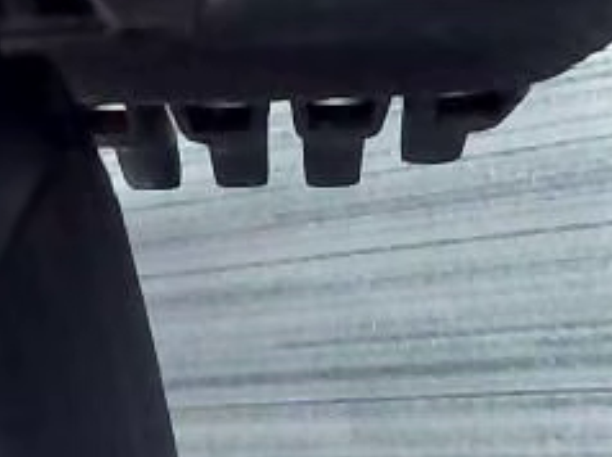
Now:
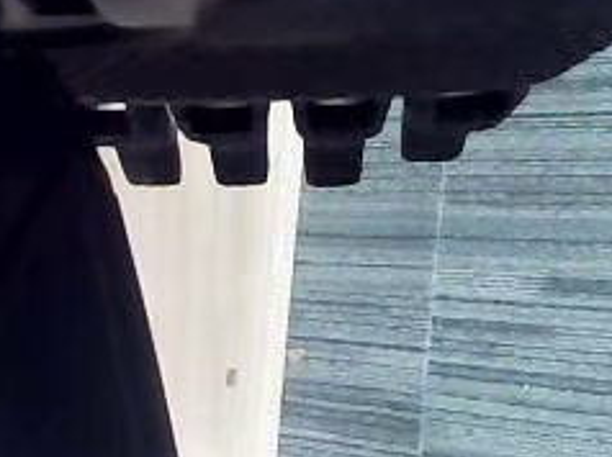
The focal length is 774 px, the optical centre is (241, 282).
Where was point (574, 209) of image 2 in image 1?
out of view
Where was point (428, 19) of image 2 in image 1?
on the gripper
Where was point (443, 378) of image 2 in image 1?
out of view
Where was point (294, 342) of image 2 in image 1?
out of view
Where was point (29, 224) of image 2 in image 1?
on the gripper
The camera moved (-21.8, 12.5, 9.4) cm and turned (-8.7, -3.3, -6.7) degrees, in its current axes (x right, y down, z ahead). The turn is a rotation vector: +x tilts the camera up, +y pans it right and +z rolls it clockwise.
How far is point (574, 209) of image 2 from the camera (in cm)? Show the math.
Match in image 1: out of view, so can't triangulate
Estimated depth ≈ 54.8 cm
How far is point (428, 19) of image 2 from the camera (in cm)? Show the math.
Match in image 1: it moves with the camera, so can't triangulate
Estimated depth ≈ 6.2 cm
